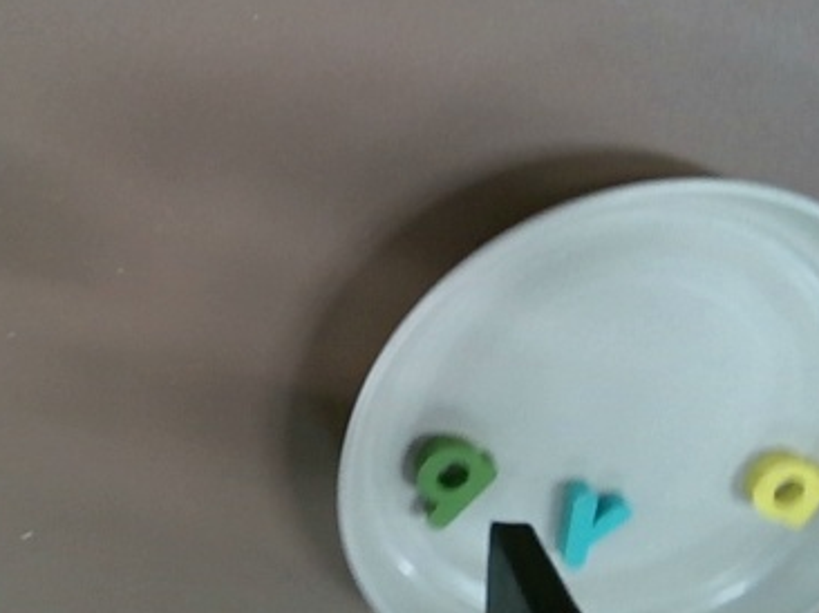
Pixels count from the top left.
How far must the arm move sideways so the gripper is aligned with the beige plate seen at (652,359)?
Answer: right by 13.0 cm
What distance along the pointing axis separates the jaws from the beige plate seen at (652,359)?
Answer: about 12.4 cm
